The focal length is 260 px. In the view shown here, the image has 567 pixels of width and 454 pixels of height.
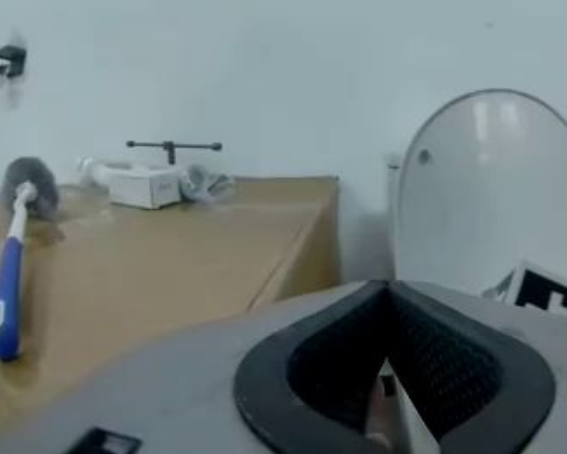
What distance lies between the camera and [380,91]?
49.4 cm

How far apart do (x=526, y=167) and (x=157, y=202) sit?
56.7 centimetres

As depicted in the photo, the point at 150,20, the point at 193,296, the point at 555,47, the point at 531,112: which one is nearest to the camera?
the point at 193,296

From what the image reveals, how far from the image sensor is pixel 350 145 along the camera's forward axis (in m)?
0.551

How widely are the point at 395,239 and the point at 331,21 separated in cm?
49.9

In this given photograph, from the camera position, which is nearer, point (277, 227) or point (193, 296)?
point (193, 296)

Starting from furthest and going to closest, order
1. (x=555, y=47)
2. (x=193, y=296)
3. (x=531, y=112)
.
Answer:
(x=555, y=47)
(x=531, y=112)
(x=193, y=296)

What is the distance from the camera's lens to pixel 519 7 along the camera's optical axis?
31.3 centimetres

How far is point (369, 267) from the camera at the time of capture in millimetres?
626

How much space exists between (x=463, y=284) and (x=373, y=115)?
392 millimetres

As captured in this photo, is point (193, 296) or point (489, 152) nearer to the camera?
point (193, 296)

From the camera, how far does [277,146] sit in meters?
0.597

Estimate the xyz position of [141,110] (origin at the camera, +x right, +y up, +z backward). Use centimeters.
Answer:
(-39.8, 28.3, -67.0)

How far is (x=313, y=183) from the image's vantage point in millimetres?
523

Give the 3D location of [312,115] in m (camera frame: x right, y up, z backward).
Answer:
(0.055, 0.245, -0.553)

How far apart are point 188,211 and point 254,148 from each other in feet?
0.906

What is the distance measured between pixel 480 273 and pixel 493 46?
53.2 cm

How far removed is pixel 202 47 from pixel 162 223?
0.482 metres

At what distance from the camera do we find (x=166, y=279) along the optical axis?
0.213 meters

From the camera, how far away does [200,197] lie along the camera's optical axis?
1.472ft

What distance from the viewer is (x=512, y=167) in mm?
286

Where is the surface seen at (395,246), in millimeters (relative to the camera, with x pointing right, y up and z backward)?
(152, -32, -350)

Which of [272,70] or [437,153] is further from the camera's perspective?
[272,70]
